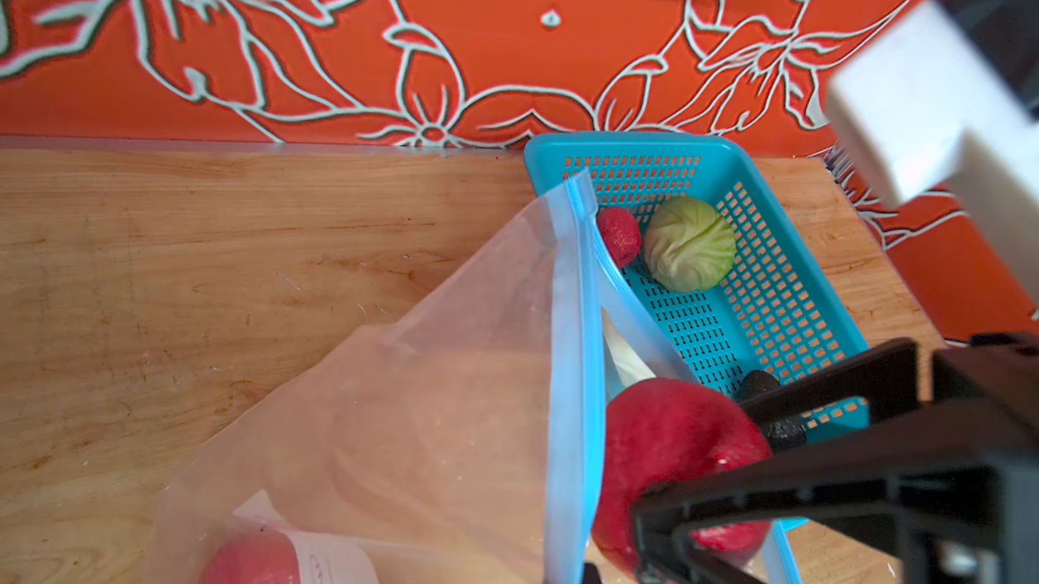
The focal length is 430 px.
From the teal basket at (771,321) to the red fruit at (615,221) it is 19 cm.
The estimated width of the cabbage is 9 cm.
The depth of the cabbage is 43 cm.
